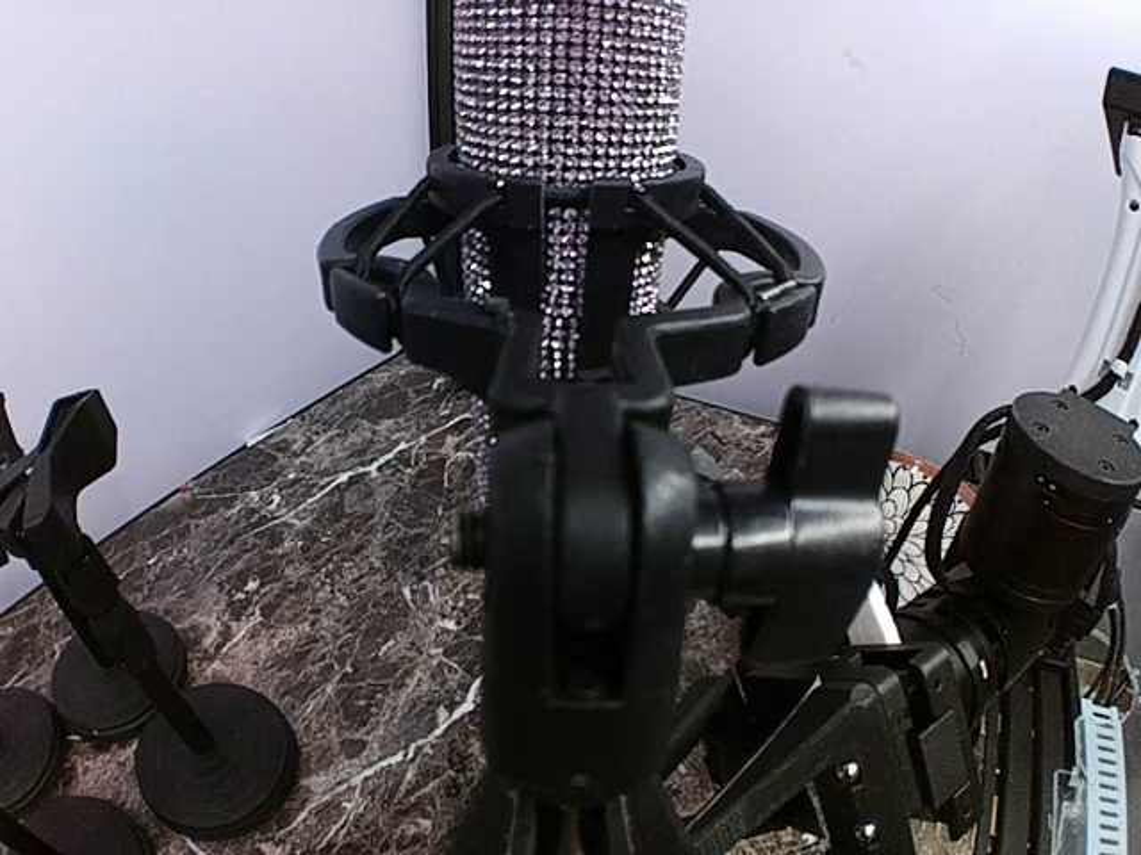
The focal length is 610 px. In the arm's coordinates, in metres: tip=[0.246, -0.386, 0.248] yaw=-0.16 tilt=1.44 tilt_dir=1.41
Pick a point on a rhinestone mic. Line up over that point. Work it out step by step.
Rhinestone mic: pixel (567, 91)
Where the gripper would land: (570, 754)
Gap right in the picture ≈ -0.003 m
Gap up in the picture ≈ 0.047 m
Picture right, in the arm's axes = (cos(yaw), sin(yaw)) = (cos(-0.16), sin(-0.16)) = (0.987, -0.159)
Picture up, in the arm's axes = (-sin(yaw), cos(yaw)) = (0.159, 0.987)
Move = gap right × picture right + gap up × picture up = -0.003 × (0.987, -0.159) + 0.047 × (0.159, 0.987) = (0.005, 0.047) m
Target = tip + move = (0.246, -0.386) + (0.005, 0.047) = (0.251, -0.339) m
Distance to move = √(0.005² + 0.047²) = 0.047 m
Lined up before the move (within 0.02 m)? 0.047 ≥ 0.02, so no
